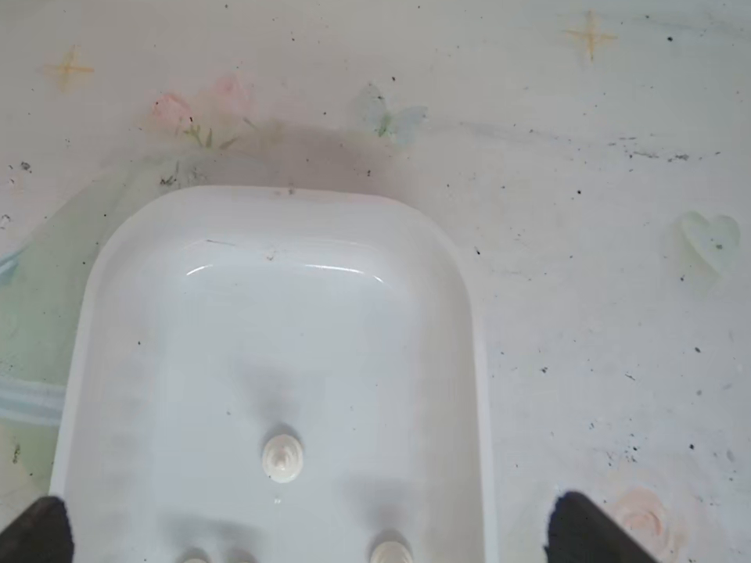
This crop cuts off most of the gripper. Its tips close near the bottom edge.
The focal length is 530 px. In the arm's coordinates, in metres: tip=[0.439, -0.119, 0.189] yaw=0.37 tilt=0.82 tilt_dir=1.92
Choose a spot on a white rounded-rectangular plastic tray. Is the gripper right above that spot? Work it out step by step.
White rounded-rectangular plastic tray: at (84, 346)
Spot straight below the gripper: (297, 474)
Gap right in the picture ≈ -0.085 m
Gap up in the picture ≈ 0.047 m
Picture right, in the arm's axes = (cos(yaw), sin(yaw)) = (cos(0.37), sin(0.37)) = (0.932, 0.362)
Picture up, in the arm's axes = (-sin(yaw), cos(yaw)) = (-0.362, 0.932)
Move = gap right × picture right + gap up × picture up = -0.085 × (0.932, 0.362) + 0.047 × (-0.362, 0.932) = (-0.096, 0.013) m
Target = tip + move = (0.439, -0.119) + (-0.096, 0.013) = (0.343, -0.106) m
Distance to move = √((-0.096)² + 0.013²) = 0.097 m
Lined up (within 0.02 m)? 0.097 ≥ 0.02, so no
